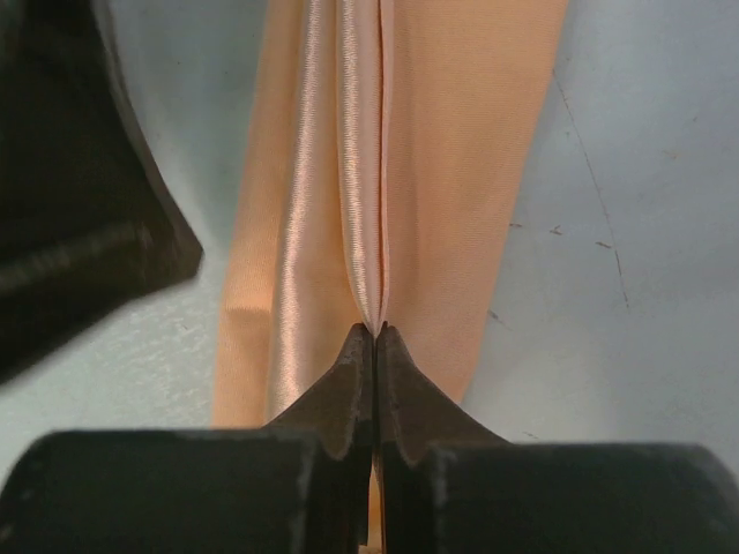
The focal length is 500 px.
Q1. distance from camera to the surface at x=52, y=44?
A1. It's 3.1 in away.

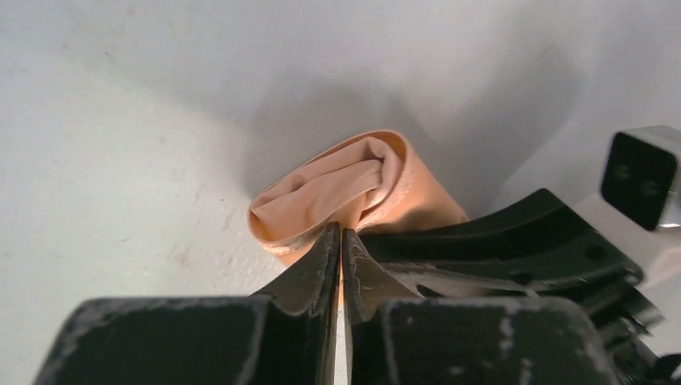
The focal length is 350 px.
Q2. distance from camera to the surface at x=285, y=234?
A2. It's 6.1 in away.

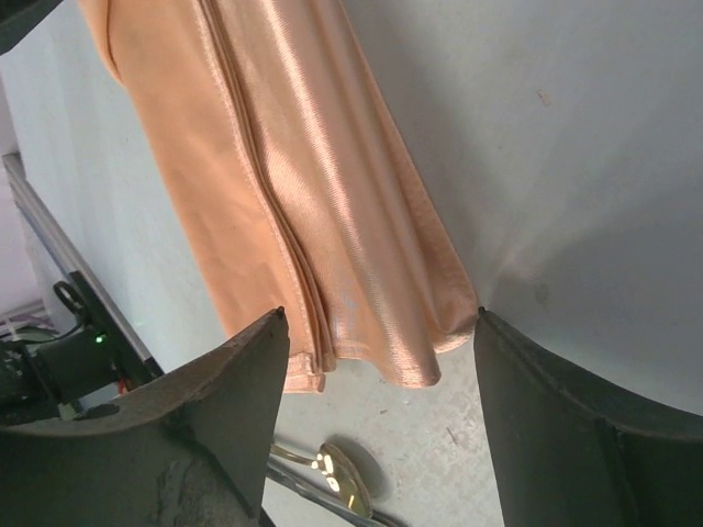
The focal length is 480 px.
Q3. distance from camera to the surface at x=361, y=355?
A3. It's 7.5 in away.

